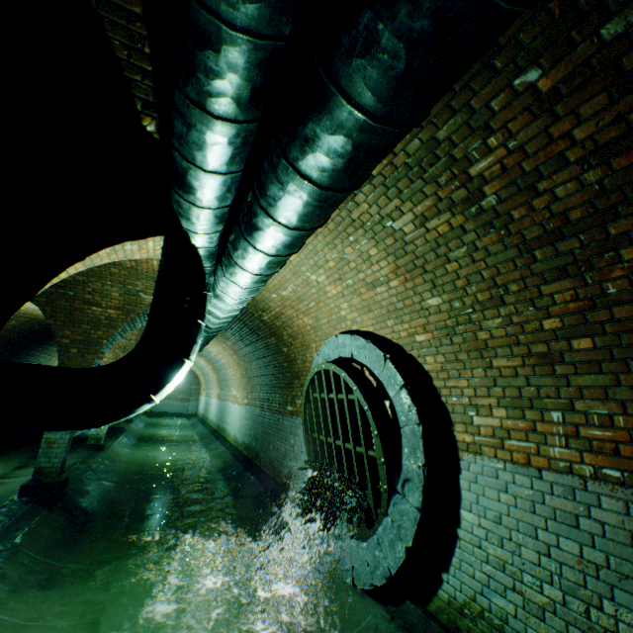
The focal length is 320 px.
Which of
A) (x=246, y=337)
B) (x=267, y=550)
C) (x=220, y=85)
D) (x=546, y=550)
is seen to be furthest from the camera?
(x=246, y=337)

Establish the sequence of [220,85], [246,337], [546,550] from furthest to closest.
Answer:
[246,337], [546,550], [220,85]

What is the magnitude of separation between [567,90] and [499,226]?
3.15 ft

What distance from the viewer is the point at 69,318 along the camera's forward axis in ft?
21.6

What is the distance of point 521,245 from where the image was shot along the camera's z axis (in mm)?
2549

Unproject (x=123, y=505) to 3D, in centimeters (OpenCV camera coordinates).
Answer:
(-429, 420, 702)

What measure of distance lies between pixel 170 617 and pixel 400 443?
11.7 feet

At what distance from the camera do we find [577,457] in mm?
2395

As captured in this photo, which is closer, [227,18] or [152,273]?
[227,18]

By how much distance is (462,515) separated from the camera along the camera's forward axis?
3189 millimetres

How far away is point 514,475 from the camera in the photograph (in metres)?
2.79

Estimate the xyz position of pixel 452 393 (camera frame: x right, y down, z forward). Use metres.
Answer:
(1.50, 0.85, 3.49)

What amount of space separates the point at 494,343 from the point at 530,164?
1571 millimetres

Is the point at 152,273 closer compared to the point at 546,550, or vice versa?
the point at 546,550

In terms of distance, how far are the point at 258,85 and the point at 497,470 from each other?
3.54 metres

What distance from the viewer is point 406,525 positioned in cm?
345

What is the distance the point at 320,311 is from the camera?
18.2ft

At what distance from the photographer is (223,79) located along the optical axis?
5.13 feet

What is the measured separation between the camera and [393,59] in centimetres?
108

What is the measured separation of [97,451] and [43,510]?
5785 mm

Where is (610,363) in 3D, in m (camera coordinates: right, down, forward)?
(2.09, 0.33, 2.25)

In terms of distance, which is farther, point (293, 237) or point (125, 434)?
point (125, 434)

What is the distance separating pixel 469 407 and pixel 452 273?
1.41 meters
